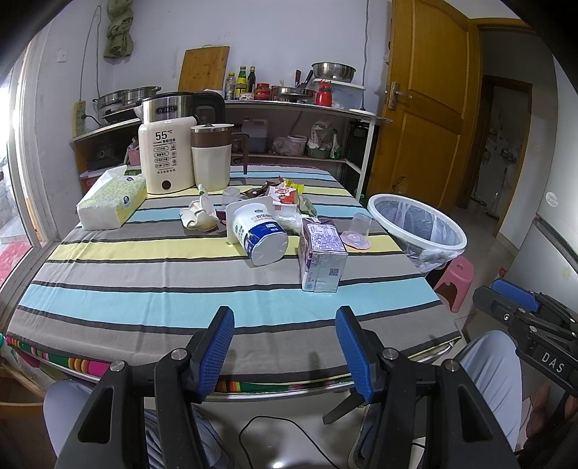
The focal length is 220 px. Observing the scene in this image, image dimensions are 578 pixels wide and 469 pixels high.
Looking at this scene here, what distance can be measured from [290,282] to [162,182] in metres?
0.360

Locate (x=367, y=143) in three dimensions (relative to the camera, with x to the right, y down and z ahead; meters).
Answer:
(0.428, -0.575, 1.022)

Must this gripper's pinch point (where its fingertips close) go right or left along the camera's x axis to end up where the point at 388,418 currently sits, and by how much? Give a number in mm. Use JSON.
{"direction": "right", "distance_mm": 30}

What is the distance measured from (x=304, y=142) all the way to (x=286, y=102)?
0.435 meters

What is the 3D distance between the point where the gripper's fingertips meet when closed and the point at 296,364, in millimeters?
61

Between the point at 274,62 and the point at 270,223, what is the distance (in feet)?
4.744

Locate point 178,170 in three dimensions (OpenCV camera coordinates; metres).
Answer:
(-0.225, -0.170, 0.404)

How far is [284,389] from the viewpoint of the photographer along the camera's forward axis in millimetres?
147

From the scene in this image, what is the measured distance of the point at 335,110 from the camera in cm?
90.3

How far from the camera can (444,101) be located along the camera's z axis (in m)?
0.910

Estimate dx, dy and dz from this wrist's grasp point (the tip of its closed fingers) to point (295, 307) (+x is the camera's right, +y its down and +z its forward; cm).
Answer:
(0.9, 1.9, 7.8)

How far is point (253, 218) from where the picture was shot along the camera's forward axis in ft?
0.806

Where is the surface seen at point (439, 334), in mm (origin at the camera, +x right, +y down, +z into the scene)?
(164, 88, 184)

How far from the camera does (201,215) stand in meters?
0.278

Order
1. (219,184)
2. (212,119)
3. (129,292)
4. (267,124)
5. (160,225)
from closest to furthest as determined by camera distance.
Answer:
(129,292) → (160,225) → (219,184) → (212,119) → (267,124)

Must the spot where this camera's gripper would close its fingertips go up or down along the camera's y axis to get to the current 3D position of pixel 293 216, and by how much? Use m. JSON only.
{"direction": "up", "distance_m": 0.086}

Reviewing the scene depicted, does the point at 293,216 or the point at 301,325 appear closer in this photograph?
the point at 301,325

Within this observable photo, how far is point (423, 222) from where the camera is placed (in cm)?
50.6

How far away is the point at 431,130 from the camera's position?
104.7cm

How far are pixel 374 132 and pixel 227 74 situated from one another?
1026 millimetres

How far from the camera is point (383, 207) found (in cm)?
50.7

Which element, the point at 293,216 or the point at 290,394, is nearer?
the point at 290,394

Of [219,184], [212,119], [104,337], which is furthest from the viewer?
[212,119]

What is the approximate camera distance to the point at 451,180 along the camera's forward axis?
1.265 metres

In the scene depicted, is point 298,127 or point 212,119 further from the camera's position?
point 298,127

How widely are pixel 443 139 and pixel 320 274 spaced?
1554mm
